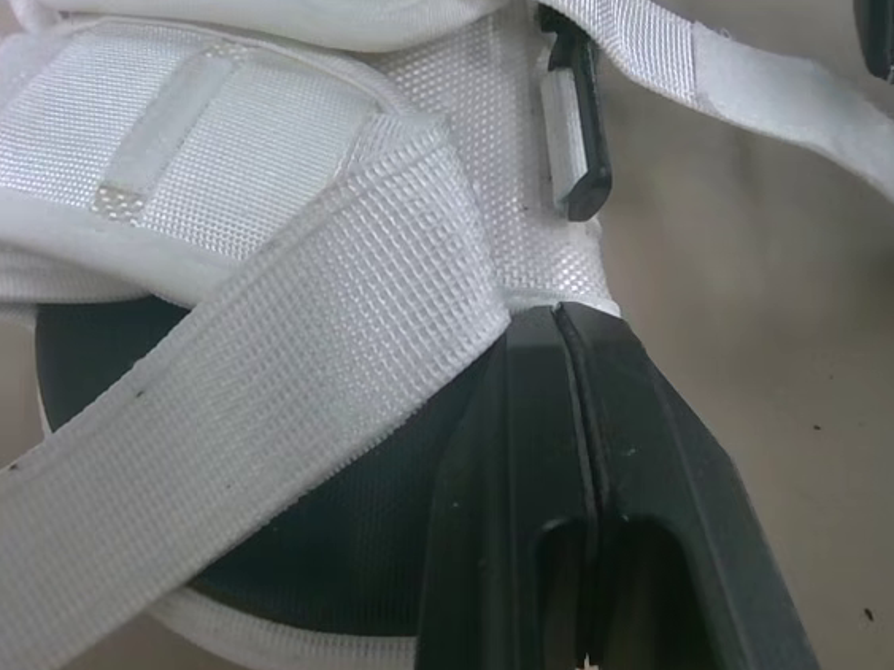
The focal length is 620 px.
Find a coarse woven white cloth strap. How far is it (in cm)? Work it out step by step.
Location: (369, 302)
Endpoints: (161, 343), (301, 494)
Size in pixels = √((301 − 161)² + (494 − 343)²) = 206 px
True size ≈ 2.5 cm
Distance from the camera = focal length × true size / size in pixels = 620 × 2.5 / 206 = 7.5 cm
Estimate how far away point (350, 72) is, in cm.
10.7
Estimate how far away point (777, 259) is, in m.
0.148
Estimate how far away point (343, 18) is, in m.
0.105
